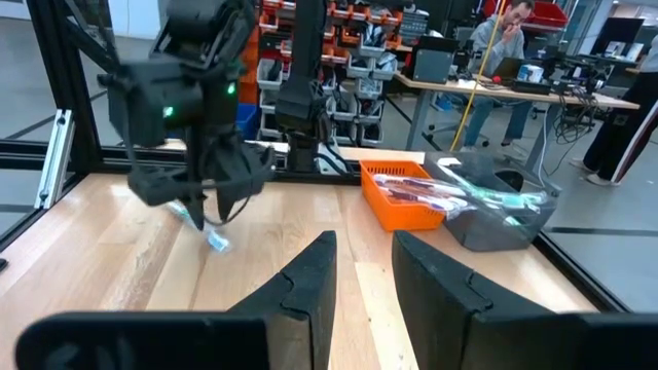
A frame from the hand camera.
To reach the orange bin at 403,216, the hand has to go right.
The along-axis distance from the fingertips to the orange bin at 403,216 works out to 35.0 cm.
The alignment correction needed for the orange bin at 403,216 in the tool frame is 9.7 cm to the right and 15.9 cm down.
